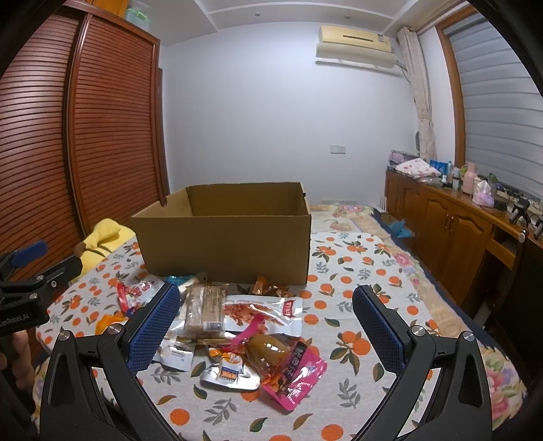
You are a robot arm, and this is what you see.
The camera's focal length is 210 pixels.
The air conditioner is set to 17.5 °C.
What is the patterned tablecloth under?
A cardboard box and colourful packets

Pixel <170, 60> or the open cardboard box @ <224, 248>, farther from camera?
Pixel <170, 60>

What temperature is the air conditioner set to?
17.5 °C

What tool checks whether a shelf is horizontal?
A spirit level

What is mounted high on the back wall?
An air conditioner

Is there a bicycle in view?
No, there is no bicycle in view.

